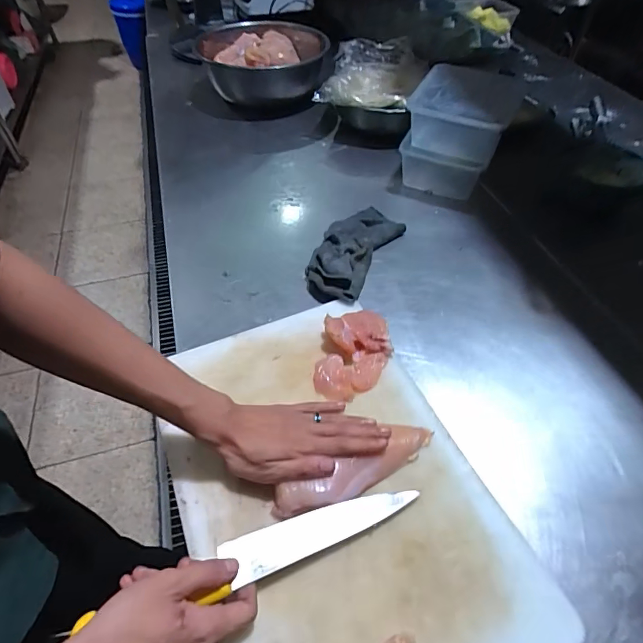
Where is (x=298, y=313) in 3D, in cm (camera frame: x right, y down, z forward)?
(-3.3, -1.1, 60.7)

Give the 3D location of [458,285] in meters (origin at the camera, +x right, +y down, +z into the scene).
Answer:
(0.211, -0.055, 0.656)

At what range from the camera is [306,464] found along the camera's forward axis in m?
0.422

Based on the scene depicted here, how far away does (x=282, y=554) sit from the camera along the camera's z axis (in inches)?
15.16

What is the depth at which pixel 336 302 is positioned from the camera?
617mm

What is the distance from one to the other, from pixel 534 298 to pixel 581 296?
0.089 meters

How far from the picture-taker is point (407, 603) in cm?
37.8

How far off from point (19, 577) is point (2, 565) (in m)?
0.029

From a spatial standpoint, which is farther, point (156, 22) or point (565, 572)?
point (156, 22)

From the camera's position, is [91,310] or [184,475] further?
[184,475]

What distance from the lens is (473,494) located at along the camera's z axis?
44.0 centimetres

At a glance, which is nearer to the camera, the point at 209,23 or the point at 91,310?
the point at 91,310

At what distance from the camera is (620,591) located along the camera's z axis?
15.49 inches

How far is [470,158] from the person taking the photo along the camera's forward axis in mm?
751

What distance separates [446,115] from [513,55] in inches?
27.42

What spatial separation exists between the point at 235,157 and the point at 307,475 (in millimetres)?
766

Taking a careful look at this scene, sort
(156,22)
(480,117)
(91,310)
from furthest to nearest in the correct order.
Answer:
(156,22) → (480,117) → (91,310)

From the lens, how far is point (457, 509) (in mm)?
429

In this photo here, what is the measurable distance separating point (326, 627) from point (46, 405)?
144.3 cm

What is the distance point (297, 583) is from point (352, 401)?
7.68 inches

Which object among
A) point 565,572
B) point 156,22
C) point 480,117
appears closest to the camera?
point 565,572

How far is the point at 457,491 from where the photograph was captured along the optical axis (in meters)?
0.440

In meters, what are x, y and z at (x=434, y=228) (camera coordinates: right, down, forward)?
(0.197, -0.162, 0.742)
